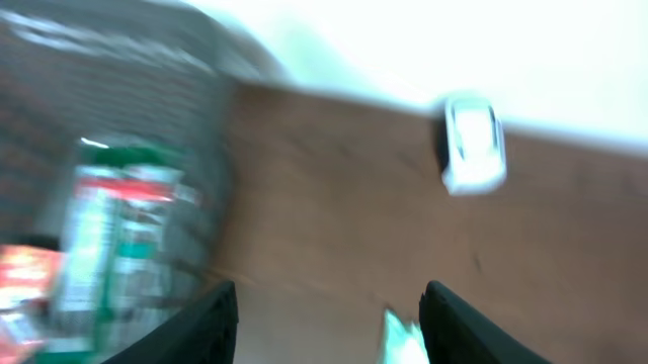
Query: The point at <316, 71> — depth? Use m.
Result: It's 0.562 m away.
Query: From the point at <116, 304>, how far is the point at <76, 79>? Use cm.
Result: Best guess: 29.5 cm.
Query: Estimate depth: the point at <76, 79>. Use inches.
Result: The depth is 16.5 in.
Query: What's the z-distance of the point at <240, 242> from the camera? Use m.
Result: About 0.497 m from the camera.
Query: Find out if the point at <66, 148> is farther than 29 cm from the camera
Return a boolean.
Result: True
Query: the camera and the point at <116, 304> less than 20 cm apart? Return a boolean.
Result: False
